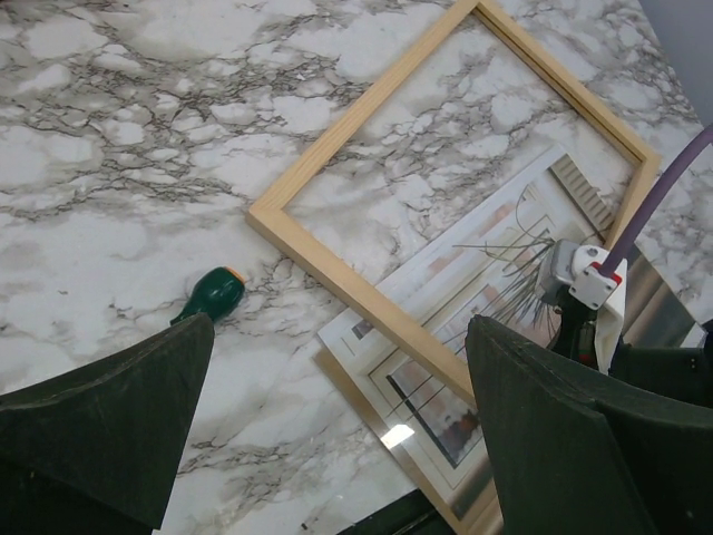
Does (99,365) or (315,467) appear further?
(315,467)

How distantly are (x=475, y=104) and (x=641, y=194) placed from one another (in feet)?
0.798

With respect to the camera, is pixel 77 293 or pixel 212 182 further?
pixel 212 182

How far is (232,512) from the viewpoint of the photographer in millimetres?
313

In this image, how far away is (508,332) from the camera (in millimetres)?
122

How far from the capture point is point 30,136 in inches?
13.06

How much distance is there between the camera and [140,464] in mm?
98

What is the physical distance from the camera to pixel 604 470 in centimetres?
6.7

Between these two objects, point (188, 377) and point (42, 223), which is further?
point (42, 223)

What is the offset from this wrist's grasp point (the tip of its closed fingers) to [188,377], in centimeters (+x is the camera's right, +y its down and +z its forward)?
(-4.3, 1.2, -2.3)

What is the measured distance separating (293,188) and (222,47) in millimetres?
162

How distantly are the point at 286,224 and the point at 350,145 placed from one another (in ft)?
0.398

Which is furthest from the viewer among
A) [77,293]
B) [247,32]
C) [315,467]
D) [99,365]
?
[247,32]

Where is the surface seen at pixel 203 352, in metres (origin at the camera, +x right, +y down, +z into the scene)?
(-0.050, 0.026, 0.139)

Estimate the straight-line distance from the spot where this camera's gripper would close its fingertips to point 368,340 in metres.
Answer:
0.236

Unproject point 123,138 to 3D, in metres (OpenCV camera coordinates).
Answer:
(-0.195, -0.111, 0.356)

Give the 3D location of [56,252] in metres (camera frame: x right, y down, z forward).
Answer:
(-0.223, -0.015, 0.317)

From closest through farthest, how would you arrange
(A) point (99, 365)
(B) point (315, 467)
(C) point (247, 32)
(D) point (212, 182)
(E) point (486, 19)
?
1. (A) point (99, 365)
2. (B) point (315, 467)
3. (D) point (212, 182)
4. (C) point (247, 32)
5. (E) point (486, 19)

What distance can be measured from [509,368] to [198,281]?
10.73 inches

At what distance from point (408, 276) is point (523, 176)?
20.5cm

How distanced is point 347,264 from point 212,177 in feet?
0.457

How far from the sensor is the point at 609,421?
66 mm

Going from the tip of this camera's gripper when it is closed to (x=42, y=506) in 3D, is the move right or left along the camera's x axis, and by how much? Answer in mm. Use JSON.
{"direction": "left", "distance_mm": 44}

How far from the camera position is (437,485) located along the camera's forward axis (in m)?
0.368

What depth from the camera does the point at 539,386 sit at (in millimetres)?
89

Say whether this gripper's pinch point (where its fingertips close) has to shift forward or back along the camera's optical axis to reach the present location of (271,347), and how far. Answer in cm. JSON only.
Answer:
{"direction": "forward", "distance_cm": 20.5}

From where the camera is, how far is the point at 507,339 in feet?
0.377
